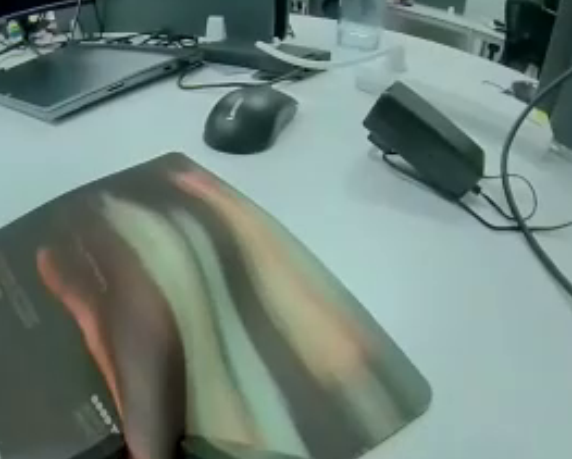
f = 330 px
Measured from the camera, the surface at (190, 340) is 0.132 m away.
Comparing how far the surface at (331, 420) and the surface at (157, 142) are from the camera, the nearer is the surface at (331, 420).
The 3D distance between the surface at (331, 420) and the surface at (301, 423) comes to 0.012 m.
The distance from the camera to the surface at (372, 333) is 0.155 m.
